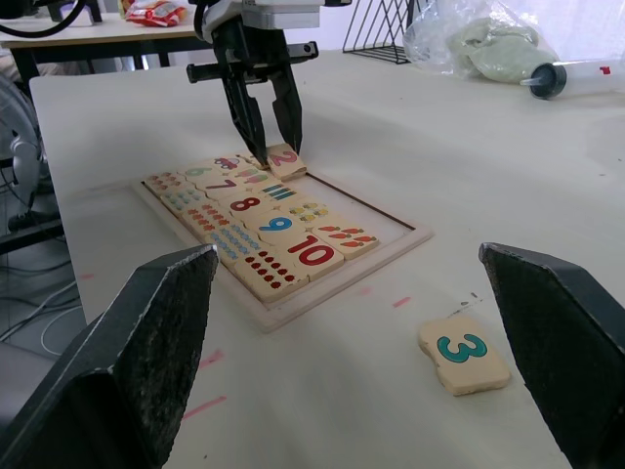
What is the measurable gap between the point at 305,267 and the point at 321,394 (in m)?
0.076

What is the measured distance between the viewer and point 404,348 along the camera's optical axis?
0.170m

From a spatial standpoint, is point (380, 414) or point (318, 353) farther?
point (318, 353)

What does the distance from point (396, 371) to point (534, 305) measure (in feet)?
0.302

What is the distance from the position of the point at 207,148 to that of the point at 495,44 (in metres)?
0.495

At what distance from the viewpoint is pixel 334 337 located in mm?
175

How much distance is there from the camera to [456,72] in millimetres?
638

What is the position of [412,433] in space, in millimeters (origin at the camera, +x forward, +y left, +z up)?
(137, -36, -73)

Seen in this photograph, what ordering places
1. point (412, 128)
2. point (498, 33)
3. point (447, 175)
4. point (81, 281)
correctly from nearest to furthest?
point (81, 281) → point (447, 175) → point (412, 128) → point (498, 33)

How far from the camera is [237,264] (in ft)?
0.705

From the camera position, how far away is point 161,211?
0.269 m

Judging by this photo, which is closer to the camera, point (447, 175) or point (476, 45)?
point (447, 175)

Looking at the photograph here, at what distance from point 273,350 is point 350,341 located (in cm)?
3.4

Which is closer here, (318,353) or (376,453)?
(376,453)

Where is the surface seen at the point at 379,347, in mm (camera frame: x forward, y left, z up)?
(170, -30, -52)

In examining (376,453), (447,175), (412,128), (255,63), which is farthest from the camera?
(412,128)

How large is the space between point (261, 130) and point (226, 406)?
8.45 inches

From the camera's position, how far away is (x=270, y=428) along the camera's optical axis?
0.455 ft

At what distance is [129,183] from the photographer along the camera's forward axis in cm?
31.1

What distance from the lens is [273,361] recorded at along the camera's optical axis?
0.538 ft

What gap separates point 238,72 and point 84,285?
184mm

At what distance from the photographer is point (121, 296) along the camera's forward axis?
0.225 ft

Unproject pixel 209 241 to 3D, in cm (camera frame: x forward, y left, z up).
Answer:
(23.4, 6.3, -0.6)
